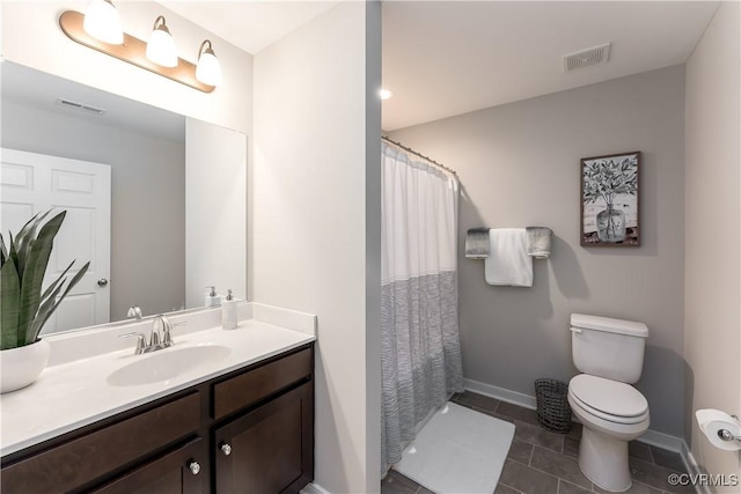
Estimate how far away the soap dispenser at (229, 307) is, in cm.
160.7
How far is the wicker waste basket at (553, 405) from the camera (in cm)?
209.6
